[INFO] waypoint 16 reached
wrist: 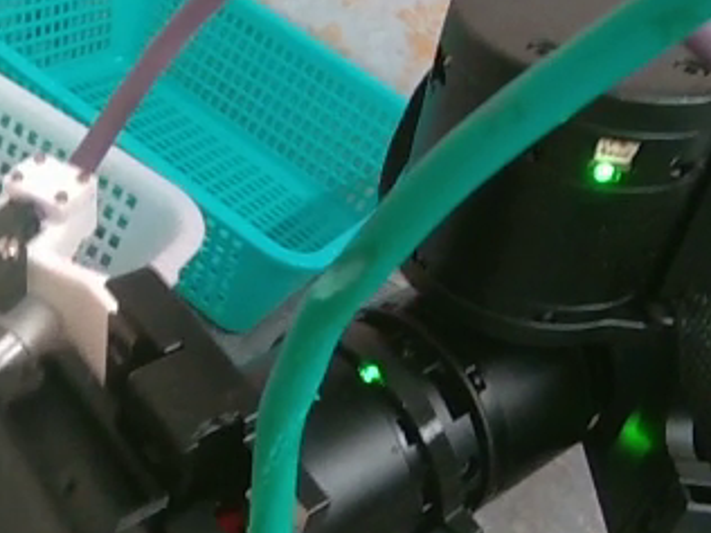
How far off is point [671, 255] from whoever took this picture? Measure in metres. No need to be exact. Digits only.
0.19
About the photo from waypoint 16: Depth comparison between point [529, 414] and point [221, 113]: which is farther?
point [221, 113]
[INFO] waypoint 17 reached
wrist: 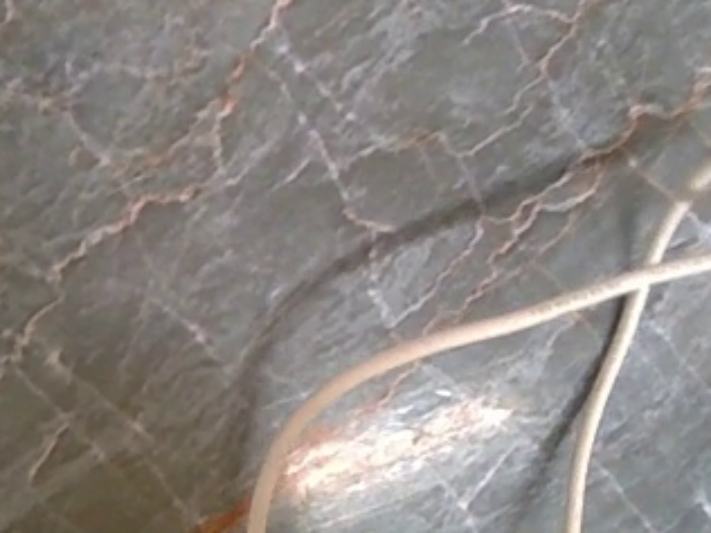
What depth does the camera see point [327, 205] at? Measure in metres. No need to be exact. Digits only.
0.09
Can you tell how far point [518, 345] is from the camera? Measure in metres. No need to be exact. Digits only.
0.10
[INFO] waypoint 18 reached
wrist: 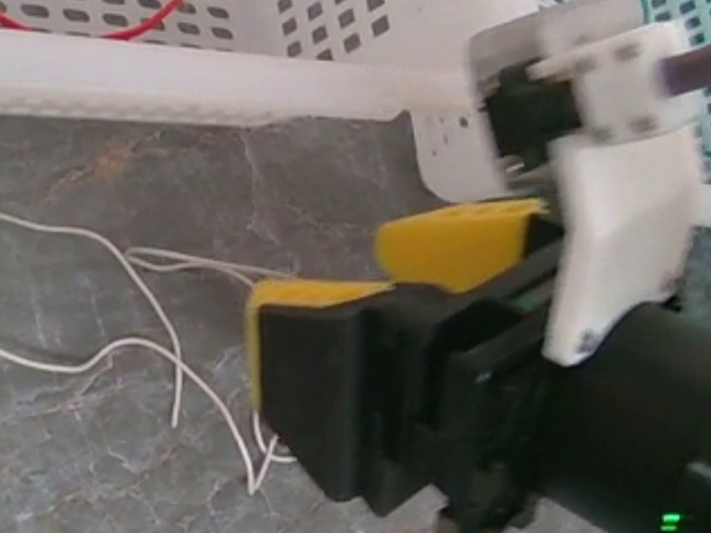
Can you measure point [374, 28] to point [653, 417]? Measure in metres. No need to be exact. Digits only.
0.19
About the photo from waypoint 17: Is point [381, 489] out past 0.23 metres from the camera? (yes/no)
no
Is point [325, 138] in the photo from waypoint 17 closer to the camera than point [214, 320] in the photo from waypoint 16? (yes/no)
yes
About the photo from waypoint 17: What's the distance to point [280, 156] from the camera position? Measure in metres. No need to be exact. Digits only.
0.09
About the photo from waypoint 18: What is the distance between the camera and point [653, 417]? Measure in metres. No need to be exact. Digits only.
0.20
